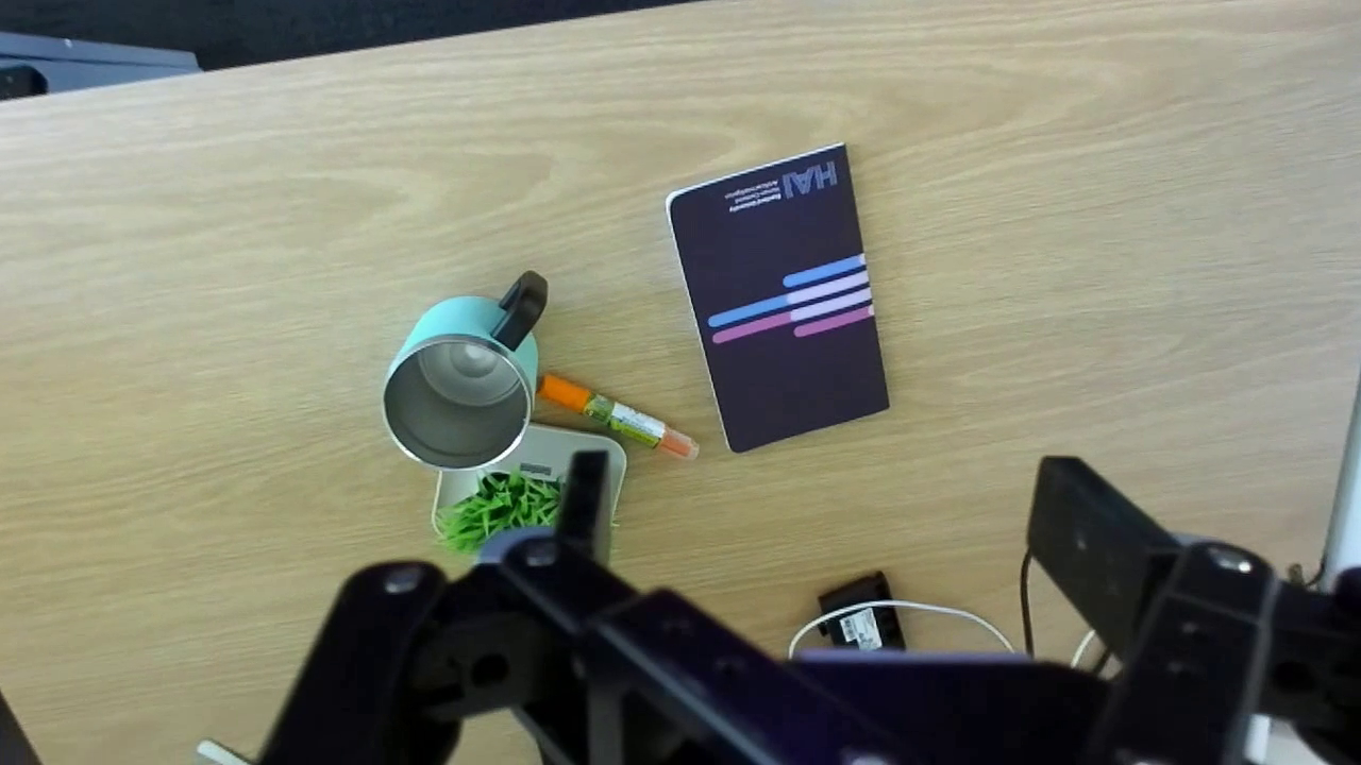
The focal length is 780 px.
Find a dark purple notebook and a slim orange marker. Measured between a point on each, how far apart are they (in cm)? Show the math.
Dark purple notebook: pixel (762, 224), depth ≈ 54.9 cm
Slim orange marker: pixel (621, 418), depth ≈ 58.1 cm
Gap across the image ≈ 17.1 cm
Depth gap = 58.1 − 54.9 = 3.2 cm
Straight-line distance = √(gap across the image² + depth gap²) = √(17.1² + 3.2²) = 17.4 cm
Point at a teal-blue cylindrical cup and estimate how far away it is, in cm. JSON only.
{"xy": [460, 384], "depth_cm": 57.6}
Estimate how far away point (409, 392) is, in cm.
52.1
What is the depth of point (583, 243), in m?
0.553
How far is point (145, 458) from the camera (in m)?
0.586
